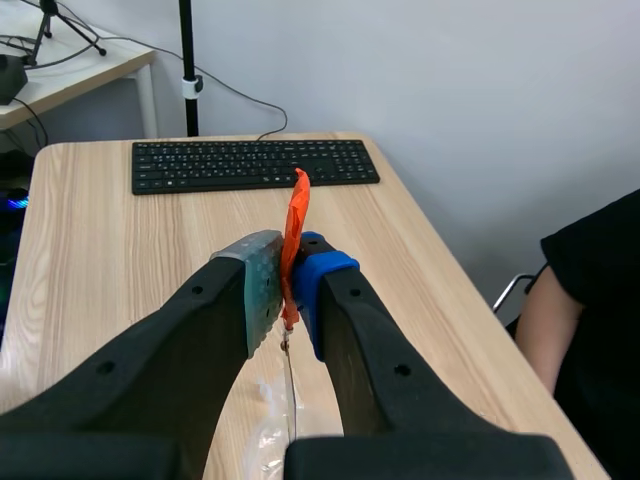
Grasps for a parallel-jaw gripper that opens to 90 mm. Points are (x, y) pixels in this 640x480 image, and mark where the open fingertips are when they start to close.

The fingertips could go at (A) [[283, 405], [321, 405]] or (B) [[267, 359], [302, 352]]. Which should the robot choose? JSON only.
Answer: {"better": "B", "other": "slips"}

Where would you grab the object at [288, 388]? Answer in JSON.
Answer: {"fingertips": [[266, 383], [308, 374]]}

